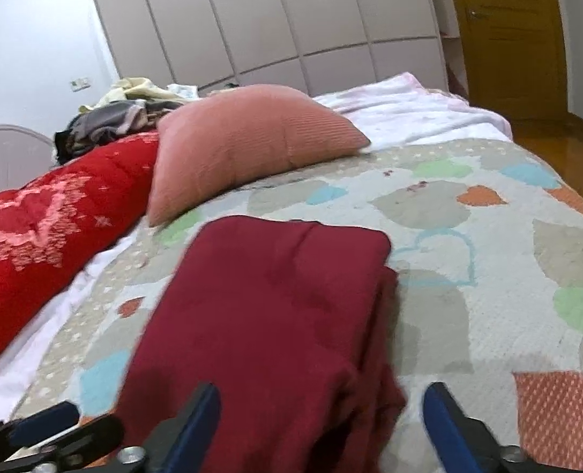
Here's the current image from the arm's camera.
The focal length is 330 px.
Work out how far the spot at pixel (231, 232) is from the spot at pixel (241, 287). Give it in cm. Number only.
7.5

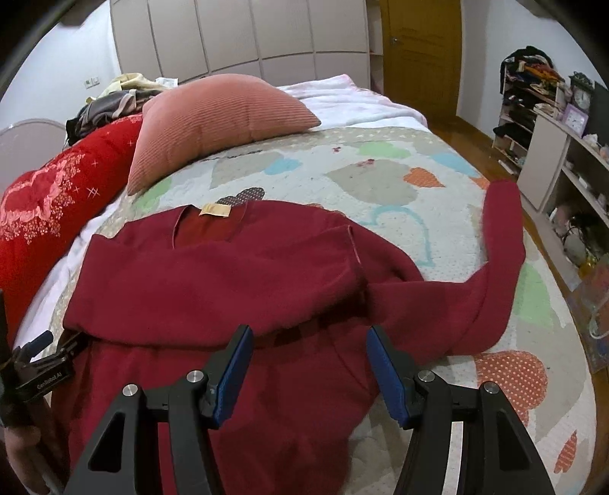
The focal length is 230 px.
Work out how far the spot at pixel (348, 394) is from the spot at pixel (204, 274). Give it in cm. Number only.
15.2

